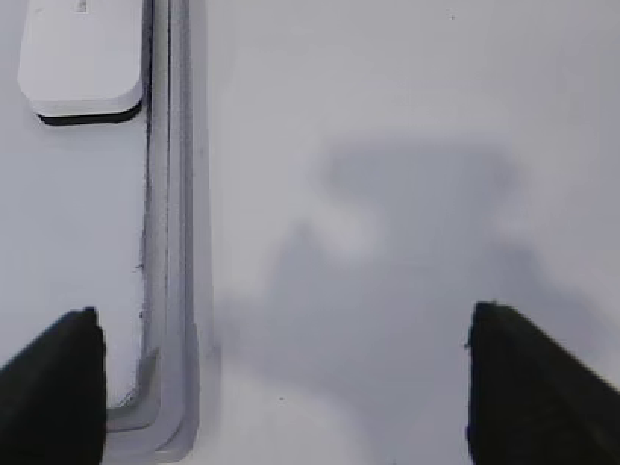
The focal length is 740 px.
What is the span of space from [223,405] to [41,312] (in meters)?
0.091

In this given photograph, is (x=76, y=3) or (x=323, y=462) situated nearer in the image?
(x=323, y=462)

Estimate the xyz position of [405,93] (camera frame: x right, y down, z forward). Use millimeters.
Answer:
(54, -79, 420)

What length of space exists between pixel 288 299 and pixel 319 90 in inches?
5.29

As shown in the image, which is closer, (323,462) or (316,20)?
(323,462)

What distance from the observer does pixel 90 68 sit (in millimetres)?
374

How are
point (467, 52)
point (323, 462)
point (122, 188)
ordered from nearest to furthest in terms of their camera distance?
1. point (323, 462)
2. point (122, 188)
3. point (467, 52)

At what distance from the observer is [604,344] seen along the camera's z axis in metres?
0.339

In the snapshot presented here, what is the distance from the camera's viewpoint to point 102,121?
1.283 ft

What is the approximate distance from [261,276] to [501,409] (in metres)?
0.250

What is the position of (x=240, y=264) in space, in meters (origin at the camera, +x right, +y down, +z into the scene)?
(-0.033, 0.015, 0.356)

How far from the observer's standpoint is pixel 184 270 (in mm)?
348

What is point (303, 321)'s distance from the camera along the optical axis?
0.341 m

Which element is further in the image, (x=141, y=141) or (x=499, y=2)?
(x=499, y=2)

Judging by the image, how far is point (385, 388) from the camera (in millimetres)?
325

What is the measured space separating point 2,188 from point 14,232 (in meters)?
0.029

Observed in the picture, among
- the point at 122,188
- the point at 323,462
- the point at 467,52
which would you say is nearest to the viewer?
the point at 323,462

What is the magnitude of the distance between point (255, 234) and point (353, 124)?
0.089 m

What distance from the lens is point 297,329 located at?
0.338 metres

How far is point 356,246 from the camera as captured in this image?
36.4 cm

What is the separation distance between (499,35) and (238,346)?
0.251m

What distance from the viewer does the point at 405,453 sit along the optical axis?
31.0 centimetres

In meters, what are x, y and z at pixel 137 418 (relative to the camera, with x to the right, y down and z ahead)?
(-0.069, 0.074, 0.300)
